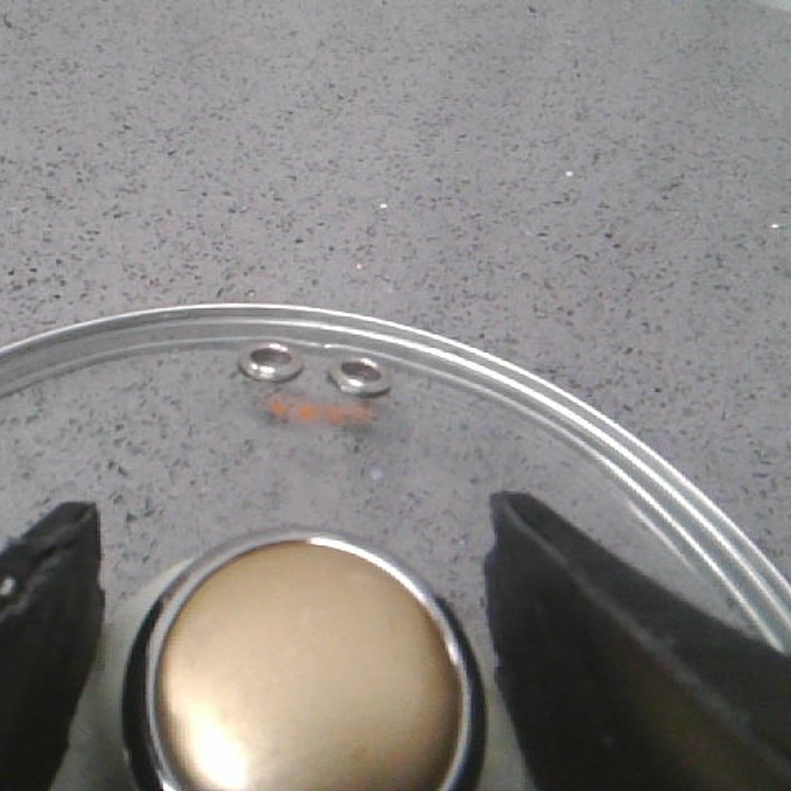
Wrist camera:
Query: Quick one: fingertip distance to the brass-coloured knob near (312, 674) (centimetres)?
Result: 1.2 cm.
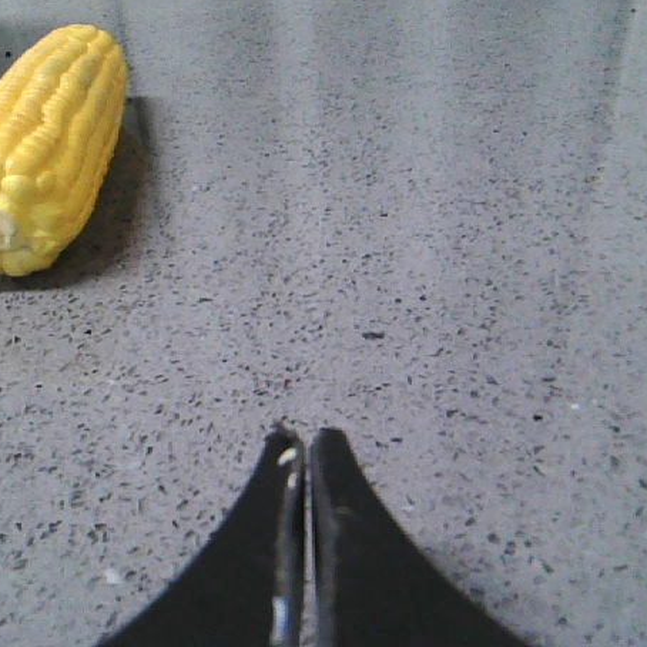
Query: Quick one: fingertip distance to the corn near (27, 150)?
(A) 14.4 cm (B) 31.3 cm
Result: A
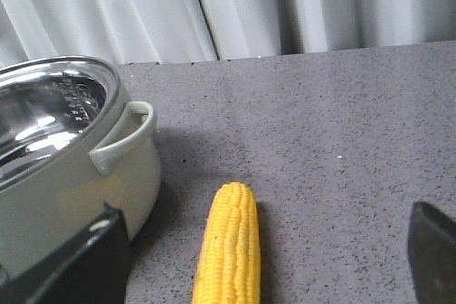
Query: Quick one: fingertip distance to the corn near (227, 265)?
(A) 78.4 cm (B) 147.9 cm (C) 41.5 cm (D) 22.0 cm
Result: D
